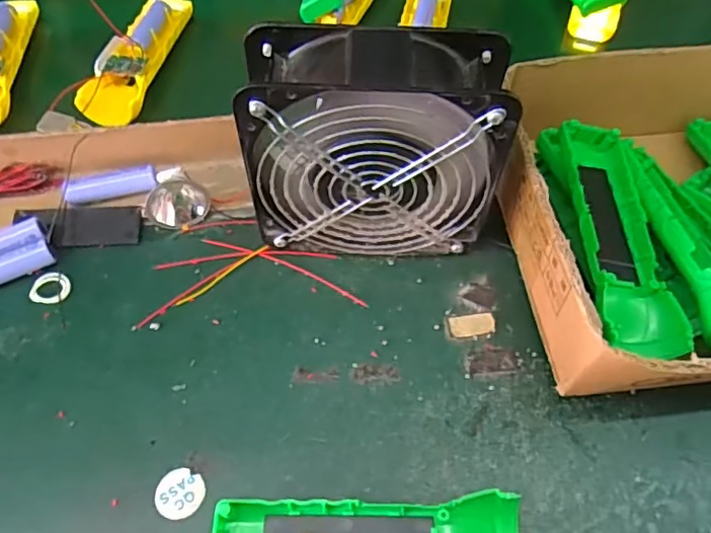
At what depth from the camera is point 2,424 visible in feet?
1.143

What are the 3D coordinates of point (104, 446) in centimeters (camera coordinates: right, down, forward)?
(-15.0, 10.7, 34.3)

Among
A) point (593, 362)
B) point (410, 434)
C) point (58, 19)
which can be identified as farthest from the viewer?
point (58, 19)

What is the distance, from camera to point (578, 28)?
0.545m

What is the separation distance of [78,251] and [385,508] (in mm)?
278

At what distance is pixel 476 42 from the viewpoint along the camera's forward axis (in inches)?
12.53

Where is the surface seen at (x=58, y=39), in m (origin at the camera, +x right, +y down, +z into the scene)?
(-0.442, -0.338, 0.853)

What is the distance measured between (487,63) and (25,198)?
1.144ft

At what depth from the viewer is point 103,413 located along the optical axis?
354 mm

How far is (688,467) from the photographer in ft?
1.100

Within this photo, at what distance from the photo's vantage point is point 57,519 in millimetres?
321

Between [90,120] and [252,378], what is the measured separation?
27.2cm

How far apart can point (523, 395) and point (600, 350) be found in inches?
3.02

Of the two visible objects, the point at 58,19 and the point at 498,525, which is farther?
the point at 58,19

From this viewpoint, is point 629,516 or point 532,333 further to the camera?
point 532,333

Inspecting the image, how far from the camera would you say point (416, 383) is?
1.191 ft

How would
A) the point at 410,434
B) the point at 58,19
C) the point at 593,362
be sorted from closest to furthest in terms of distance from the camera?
the point at 593,362, the point at 410,434, the point at 58,19

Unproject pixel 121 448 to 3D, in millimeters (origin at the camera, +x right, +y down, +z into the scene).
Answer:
(-140, 109, 343)

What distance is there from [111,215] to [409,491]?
0.286 meters

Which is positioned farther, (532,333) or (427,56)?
(532,333)

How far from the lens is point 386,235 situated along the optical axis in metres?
0.383

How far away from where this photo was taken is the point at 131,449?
34.2 centimetres

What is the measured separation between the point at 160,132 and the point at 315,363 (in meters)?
0.208
